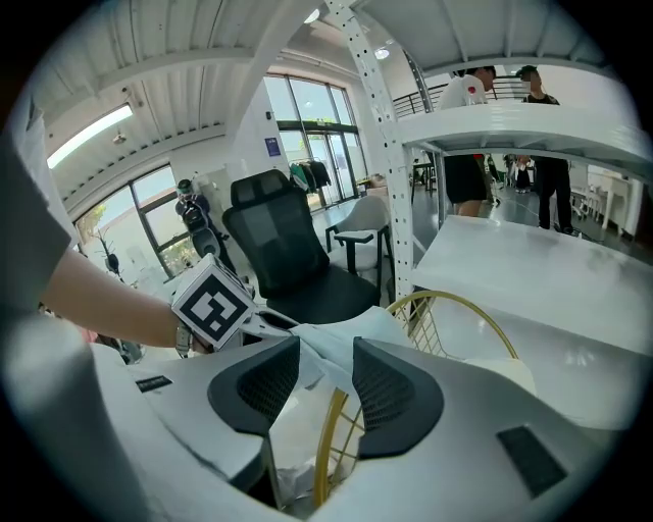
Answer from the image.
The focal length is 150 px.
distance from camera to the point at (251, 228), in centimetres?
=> About 81.5 cm.
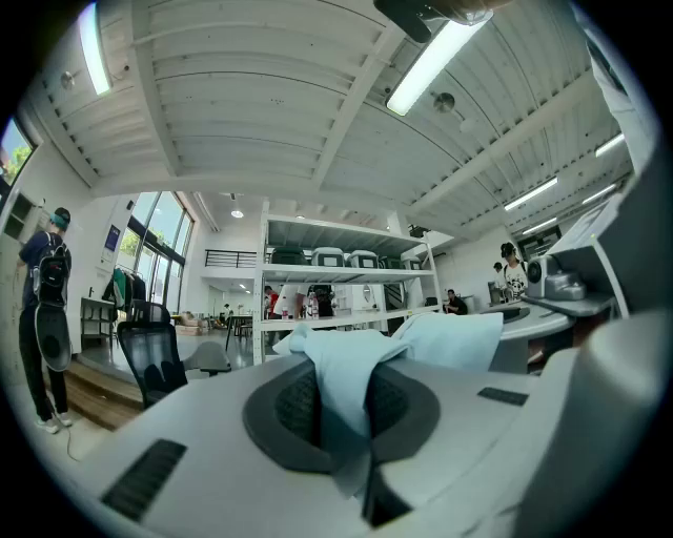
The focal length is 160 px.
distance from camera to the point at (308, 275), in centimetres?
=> About 151.5 cm.
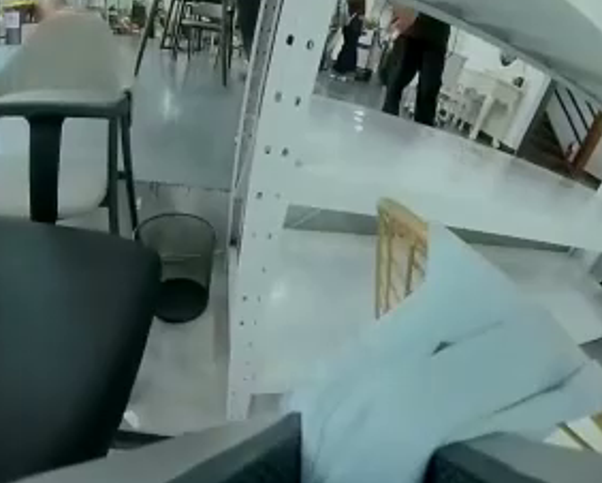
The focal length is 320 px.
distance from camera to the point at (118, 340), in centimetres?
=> About 39.3 cm.
